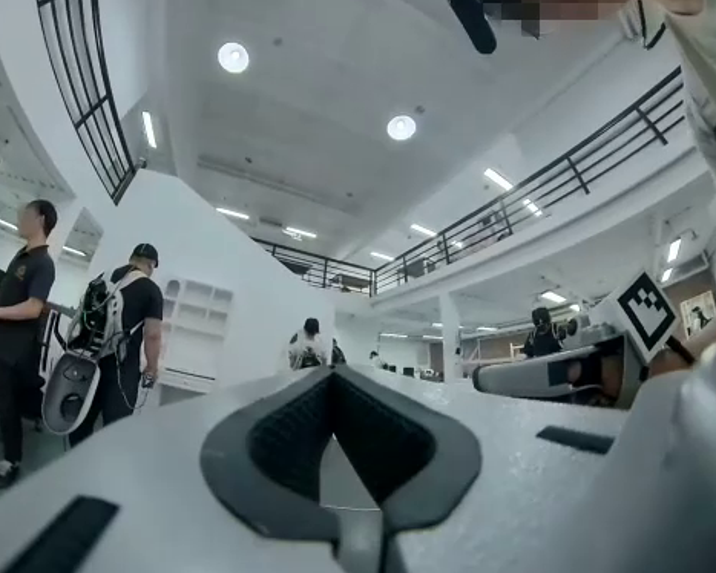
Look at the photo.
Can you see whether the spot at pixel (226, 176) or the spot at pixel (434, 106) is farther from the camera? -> spot at pixel (226, 176)
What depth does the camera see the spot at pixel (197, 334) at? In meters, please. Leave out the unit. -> 2.64
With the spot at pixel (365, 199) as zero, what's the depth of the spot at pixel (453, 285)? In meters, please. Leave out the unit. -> -2.51
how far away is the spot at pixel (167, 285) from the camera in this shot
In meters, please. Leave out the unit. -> 2.53
